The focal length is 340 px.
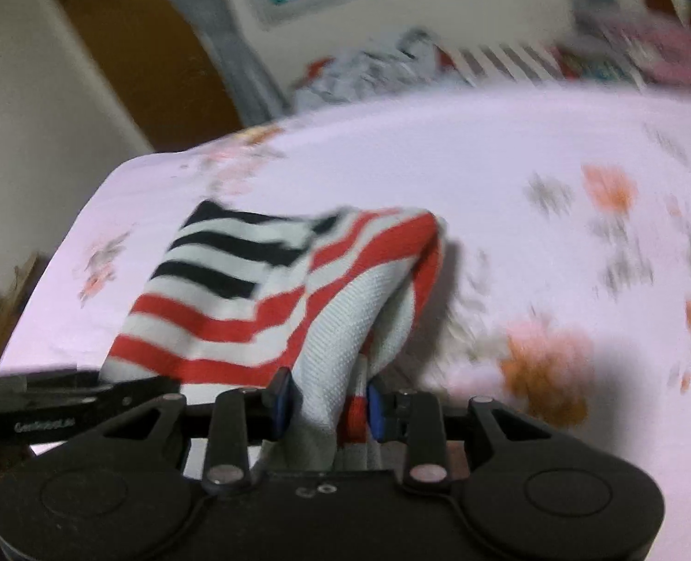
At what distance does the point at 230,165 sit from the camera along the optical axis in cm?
44.1

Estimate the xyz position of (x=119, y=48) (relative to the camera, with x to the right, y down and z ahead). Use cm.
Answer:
(-139.3, -150.0, 145.9)

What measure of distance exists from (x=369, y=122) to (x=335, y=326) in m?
0.34

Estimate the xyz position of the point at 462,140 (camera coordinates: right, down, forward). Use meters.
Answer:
(0.118, -0.141, 0.314)

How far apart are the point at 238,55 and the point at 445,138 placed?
1.66m

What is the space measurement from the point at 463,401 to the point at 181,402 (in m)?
0.14

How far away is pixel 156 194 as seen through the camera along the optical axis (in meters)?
0.47

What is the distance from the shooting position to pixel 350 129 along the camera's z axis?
0.40m

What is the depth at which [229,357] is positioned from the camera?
0.625 feet

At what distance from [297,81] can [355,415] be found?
6.080 feet

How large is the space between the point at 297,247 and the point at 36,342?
45.2cm

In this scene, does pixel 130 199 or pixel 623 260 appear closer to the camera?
pixel 623 260

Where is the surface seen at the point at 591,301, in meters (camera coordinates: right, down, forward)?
(0.153, 0.011, 0.175)

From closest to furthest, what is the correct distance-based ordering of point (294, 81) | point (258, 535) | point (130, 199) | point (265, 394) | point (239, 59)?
1. point (258, 535)
2. point (265, 394)
3. point (130, 199)
4. point (239, 59)
5. point (294, 81)

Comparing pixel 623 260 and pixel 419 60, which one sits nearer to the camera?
pixel 623 260

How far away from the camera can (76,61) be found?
57.19 inches

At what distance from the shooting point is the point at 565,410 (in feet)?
0.48

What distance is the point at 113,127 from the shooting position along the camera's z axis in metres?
1.88

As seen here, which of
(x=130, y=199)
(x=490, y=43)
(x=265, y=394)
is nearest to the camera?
(x=265, y=394)

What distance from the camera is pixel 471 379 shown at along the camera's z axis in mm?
175

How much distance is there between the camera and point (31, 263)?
4.019 ft

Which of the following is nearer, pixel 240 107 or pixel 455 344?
pixel 455 344

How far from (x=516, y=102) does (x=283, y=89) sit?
1679mm
